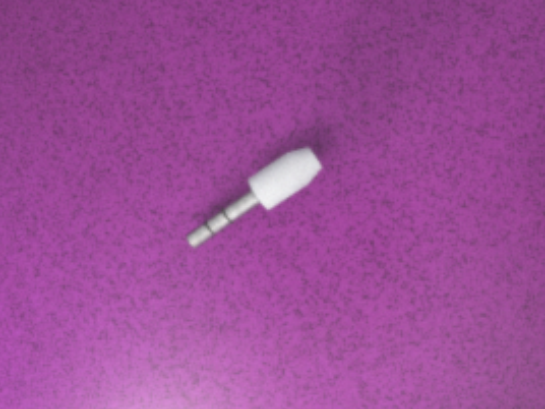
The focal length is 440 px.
Q: What depth would a depth sensor at the camera report for the spot at pixel (x=196, y=13)? In cm, please.
A: Its depth is about 16.0 cm.
Q: Could you estimate how far the plug at (x=263, y=192) is from the camera? In cm, please.
A: It's 14.7 cm away.
Q: What's the camera's distance to the spot at pixel (x=460, y=64)? In cm, please.
A: Close to 15.0 cm.
Q: How far from the camera would you say the spot at pixel (x=497, y=407) is? In cm, please.
A: Estimated at 15.2 cm.
Q: What distance separates the spot at pixel (x=269, y=397) from the plug at (x=263, y=192)? In cm, please.
A: Around 8.1 cm, point to point.
